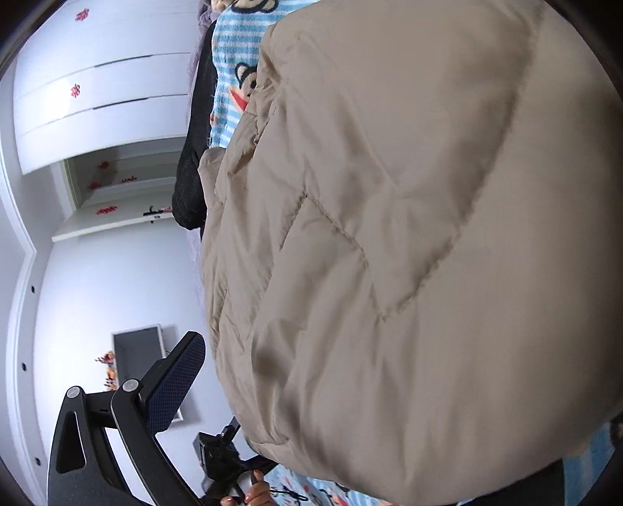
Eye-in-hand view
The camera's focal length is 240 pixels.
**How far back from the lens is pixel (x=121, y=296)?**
Around 1.52 metres

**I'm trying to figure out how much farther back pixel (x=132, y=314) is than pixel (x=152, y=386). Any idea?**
Around 1.45 metres

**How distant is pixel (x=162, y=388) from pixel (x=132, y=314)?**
Around 1.97 metres

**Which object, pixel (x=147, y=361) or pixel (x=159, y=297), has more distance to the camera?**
Pixel (x=159, y=297)

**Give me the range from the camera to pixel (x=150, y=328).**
Around 1.51 metres

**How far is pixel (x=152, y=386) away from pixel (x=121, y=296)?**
Around 2.04 metres

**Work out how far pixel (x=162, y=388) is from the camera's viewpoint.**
Around 0.07 metres

